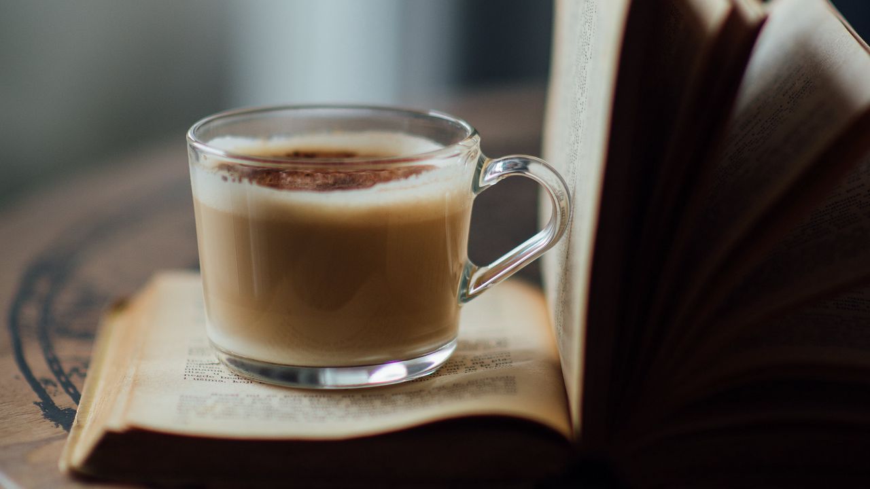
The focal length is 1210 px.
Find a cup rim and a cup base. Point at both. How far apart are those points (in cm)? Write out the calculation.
Cup rim: at (331, 161), depth ≈ 33.4 cm
Cup base: at (337, 372), depth ≈ 35.5 cm
Offset in the image plane ≈ 6.1 cm
Depth offset = 35.5 − 33.4 = 2.1 cm
Total distance = √(offset in the image plane² + depth offset²) = √(6.1² + 2.1²) = 6.5 cm
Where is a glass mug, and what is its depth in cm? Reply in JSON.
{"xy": [346, 239], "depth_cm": 34.3}
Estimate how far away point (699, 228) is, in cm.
32.4
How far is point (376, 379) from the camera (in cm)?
35.8
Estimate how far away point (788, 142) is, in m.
0.306
